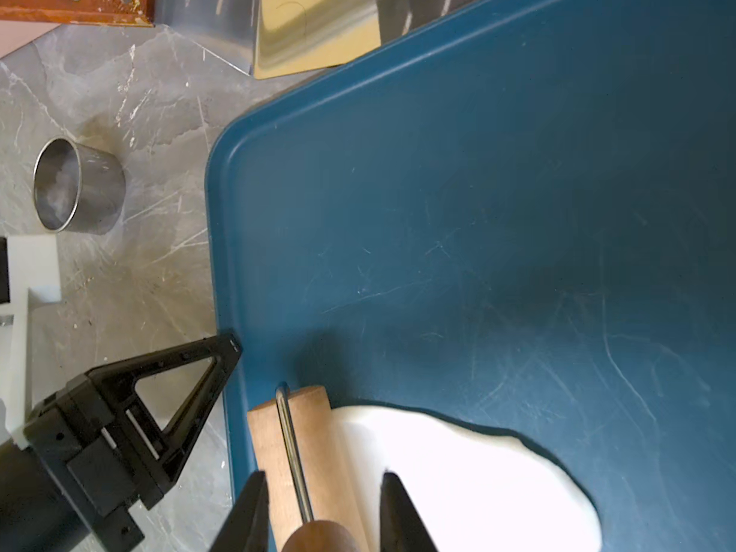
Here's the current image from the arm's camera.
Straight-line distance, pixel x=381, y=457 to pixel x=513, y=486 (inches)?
2 in
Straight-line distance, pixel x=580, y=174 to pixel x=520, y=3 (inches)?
3 in
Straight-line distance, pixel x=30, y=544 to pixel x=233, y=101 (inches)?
10 in
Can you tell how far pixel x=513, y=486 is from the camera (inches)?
7 in
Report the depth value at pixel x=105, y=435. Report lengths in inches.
7 in
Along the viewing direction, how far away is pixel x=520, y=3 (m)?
0.18 m
